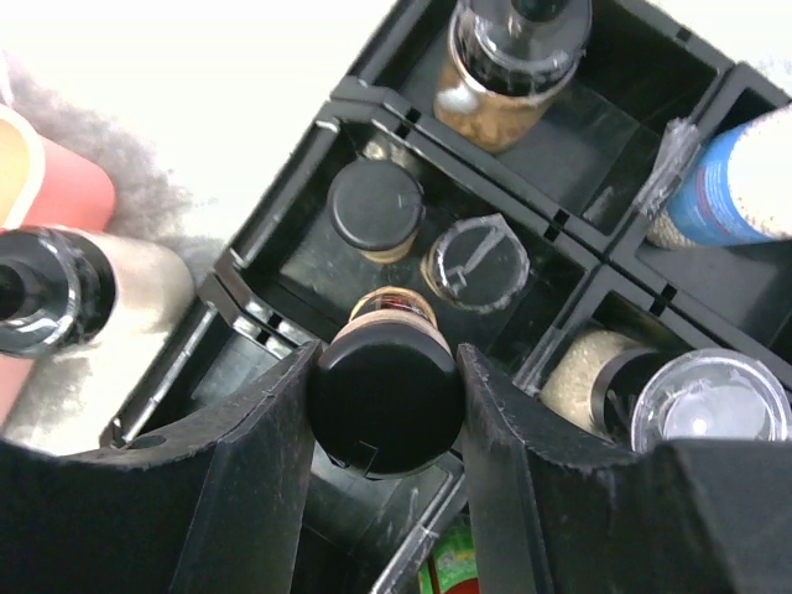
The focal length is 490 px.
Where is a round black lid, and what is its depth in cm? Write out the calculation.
Location: (386, 401)
Opposite edges: (364, 327), (405, 474)
Apparent size = sqrt((405 - 364)**2 + (474 - 327)**2) = 153 px
Physical size ~ 4.1 cm
Distance = focal length * physical size / apparent size = 490 * 4.1 / 153 = 13.1 cm
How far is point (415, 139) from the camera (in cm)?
23.8
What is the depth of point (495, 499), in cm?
8.1
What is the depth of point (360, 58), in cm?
28.2
